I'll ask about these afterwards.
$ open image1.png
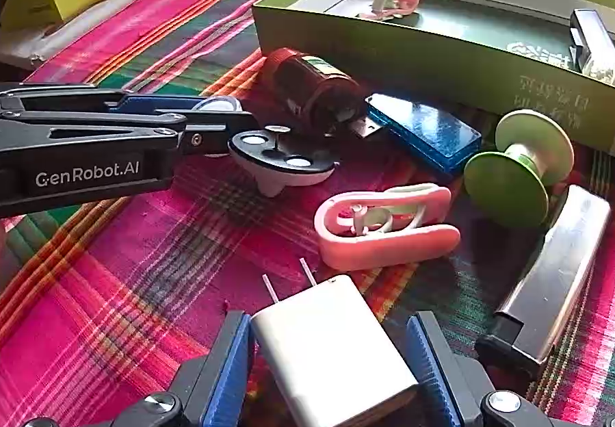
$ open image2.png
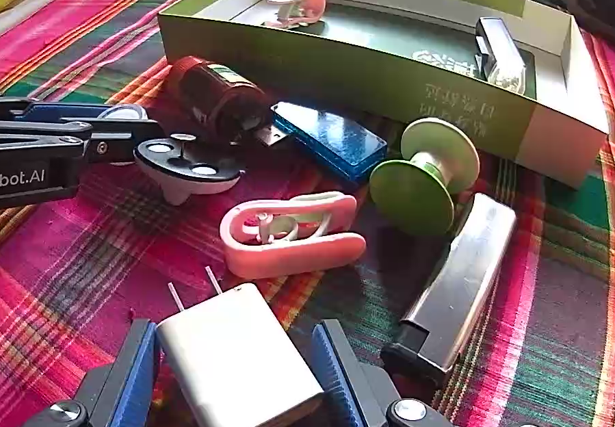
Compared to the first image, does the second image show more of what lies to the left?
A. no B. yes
A.
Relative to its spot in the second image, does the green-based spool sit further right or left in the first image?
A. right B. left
A.
